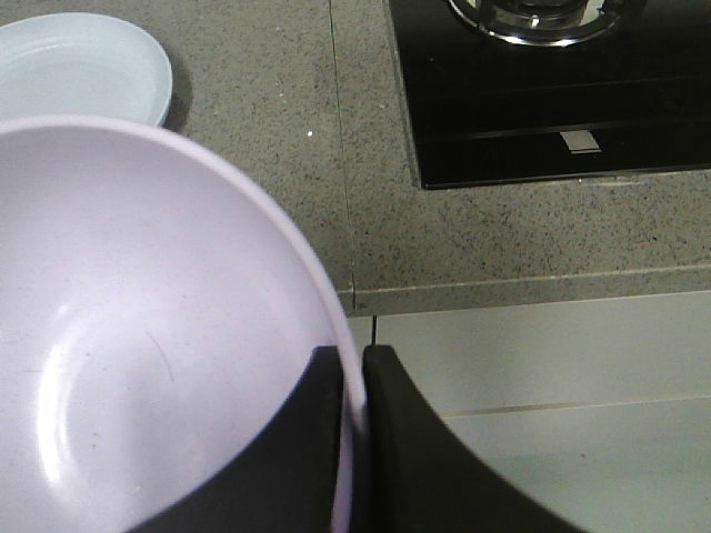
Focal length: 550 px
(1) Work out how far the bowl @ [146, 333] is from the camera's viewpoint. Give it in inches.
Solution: The distance from the camera to the bowl @ [146, 333] is 6.2 inches.
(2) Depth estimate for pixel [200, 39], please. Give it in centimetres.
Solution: Measured from the camera, pixel [200, 39] is 53.5 centimetres away.
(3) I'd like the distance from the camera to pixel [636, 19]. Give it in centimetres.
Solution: The camera is separated from pixel [636, 19] by 53.7 centimetres.
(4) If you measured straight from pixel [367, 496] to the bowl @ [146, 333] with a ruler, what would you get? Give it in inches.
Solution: In the real scene, pixel [367, 496] and the bowl @ [146, 333] are separated by 3.5 inches, point to point.
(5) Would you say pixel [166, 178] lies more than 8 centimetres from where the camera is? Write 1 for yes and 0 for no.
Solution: 1
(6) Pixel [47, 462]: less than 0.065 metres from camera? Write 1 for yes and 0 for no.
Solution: 0
